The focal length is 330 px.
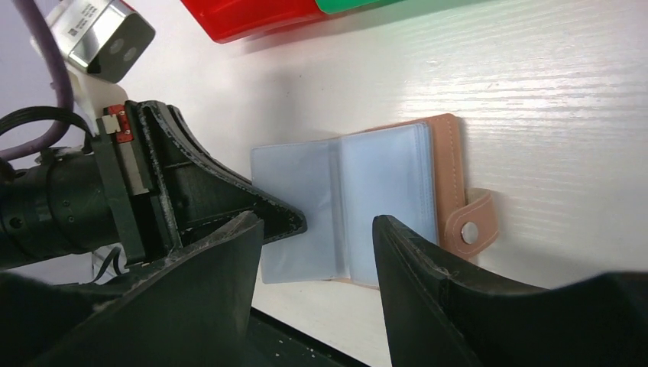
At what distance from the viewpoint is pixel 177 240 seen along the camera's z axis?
183 millimetres

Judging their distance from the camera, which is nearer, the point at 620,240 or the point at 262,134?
the point at 620,240

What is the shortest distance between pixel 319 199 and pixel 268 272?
0.06m

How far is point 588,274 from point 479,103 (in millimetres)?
95

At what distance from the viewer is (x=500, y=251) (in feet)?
0.56

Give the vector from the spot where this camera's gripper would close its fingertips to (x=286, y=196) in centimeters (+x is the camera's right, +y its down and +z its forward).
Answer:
(-2.0, -0.9, 6.7)

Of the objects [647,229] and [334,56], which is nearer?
[647,229]

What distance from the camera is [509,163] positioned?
0.547 ft

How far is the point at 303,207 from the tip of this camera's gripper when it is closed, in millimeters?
70

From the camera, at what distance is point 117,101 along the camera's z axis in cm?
19.2

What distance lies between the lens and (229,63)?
1.041ft

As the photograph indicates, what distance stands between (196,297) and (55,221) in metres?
0.15

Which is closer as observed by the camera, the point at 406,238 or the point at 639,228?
the point at 406,238

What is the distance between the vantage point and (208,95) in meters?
0.34

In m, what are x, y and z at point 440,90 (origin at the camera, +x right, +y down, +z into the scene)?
(0.068, -0.052, 0.188)

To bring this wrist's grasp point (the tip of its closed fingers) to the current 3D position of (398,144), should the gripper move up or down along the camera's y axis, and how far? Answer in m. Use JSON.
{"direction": "up", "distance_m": 0.041}

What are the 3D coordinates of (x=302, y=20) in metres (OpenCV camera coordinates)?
(-0.013, -0.108, 0.219)

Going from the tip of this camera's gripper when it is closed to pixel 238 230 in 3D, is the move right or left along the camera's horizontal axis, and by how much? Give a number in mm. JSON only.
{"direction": "left", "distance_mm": 27}

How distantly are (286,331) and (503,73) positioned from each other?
0.25m

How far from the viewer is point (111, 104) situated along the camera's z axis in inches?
7.33

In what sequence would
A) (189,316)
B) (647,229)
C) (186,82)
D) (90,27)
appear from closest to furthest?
(189,316) → (647,229) → (90,27) → (186,82)

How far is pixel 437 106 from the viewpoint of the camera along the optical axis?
0.621 ft

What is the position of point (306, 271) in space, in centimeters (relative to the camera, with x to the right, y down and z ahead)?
(-1.0, 6.1, 22.4)

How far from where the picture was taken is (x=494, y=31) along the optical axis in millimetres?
168

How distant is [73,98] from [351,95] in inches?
6.43

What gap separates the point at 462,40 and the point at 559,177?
0.284ft

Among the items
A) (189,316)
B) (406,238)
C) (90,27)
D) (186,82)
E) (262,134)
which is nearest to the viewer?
(189,316)
